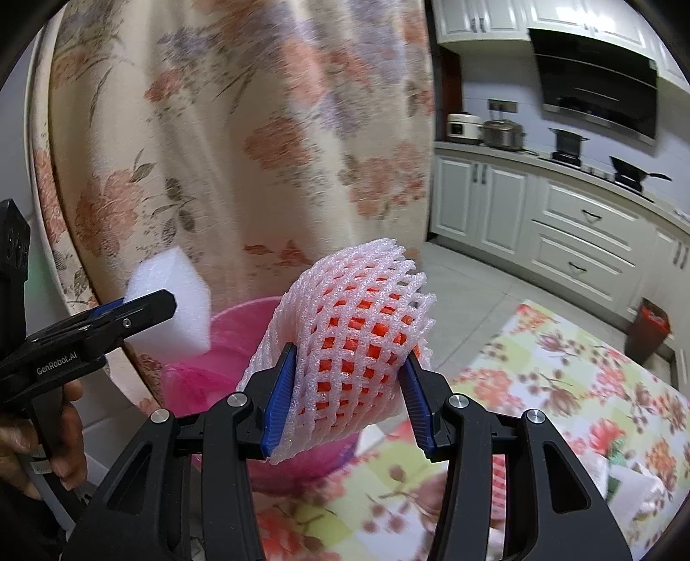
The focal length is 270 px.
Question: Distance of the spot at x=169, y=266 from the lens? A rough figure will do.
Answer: 16 centimetres

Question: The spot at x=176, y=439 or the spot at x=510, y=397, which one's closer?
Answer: the spot at x=176, y=439

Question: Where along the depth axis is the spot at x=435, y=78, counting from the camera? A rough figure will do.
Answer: 161 centimetres

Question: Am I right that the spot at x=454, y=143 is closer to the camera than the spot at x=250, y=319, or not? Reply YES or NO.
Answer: NO

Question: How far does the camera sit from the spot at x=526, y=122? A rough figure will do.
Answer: 137 centimetres

